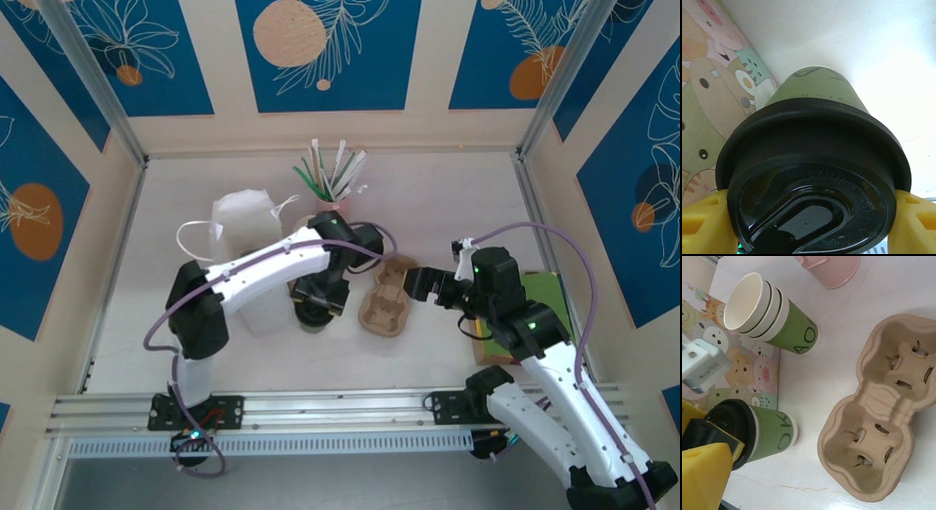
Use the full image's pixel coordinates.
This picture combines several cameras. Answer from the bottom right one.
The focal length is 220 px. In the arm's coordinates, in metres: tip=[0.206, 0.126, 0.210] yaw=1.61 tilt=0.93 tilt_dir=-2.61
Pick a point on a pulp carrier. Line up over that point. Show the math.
Pulp carrier: pixel (892, 410)
Spot straight below the gripper: (930, 451)
Offset right in the image ≈ -0.023 m
Offset up in the image ≈ 0.043 m
Image right, in the arm's axes = (cos(yaw), sin(yaw)) = (cos(1.61), sin(1.61)) = (-0.039, 0.999)
Image up, in the arm's axes = (-sin(yaw), cos(yaw)) = (-0.999, -0.039)
Move = offset right * image right + offset up * image up = -0.023 * (-0.039, 0.999) + 0.043 * (-0.999, -0.039) = (-0.042, -0.025) m
New position = tip + move = (0.206, 0.126) + (-0.042, -0.025) = (0.164, 0.101) m
Distance to move = sqrt((-0.042)^2 + (-0.025)^2) = 0.049 m
Lined up to begin with (within 0.02 m)? 0.049 >= 0.02, so no
